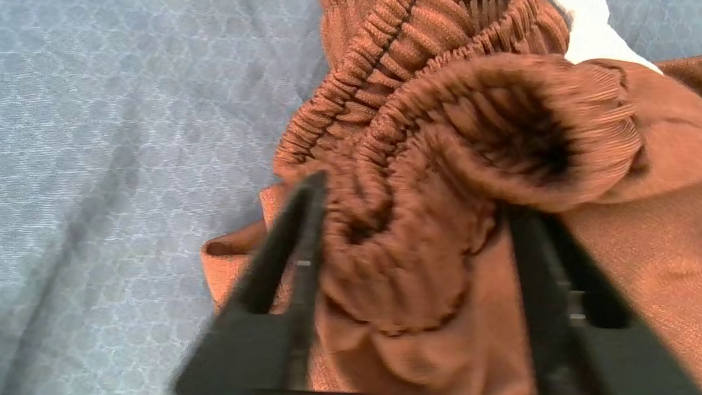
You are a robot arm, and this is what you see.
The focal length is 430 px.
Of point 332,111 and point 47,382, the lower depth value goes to point 332,111.
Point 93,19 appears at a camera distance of 136 millimetres.
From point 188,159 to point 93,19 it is 50 millimetres.
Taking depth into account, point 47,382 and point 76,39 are 109 millimetres apart.
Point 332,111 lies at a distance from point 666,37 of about 135 millimetres.
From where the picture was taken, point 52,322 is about 141 millimetres away.
